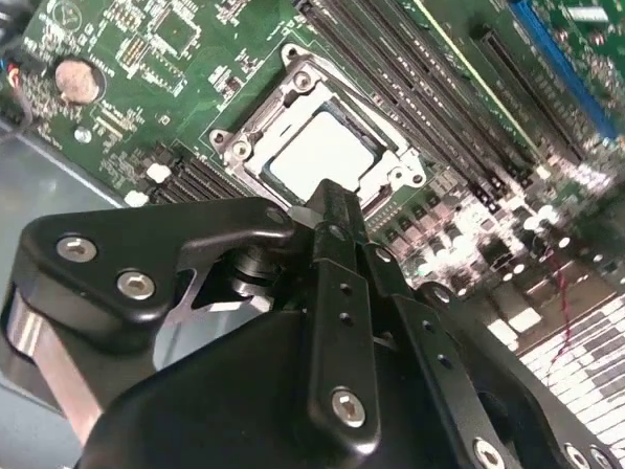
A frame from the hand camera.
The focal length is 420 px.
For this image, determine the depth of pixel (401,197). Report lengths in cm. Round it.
24 centimetres.
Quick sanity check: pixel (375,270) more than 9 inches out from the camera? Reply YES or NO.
NO.
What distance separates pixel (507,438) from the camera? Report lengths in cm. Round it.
9 centimetres.
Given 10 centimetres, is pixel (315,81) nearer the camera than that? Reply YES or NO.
NO.
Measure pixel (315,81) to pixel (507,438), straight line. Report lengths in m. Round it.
0.17 metres.
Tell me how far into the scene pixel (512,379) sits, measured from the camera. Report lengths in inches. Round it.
4 inches.
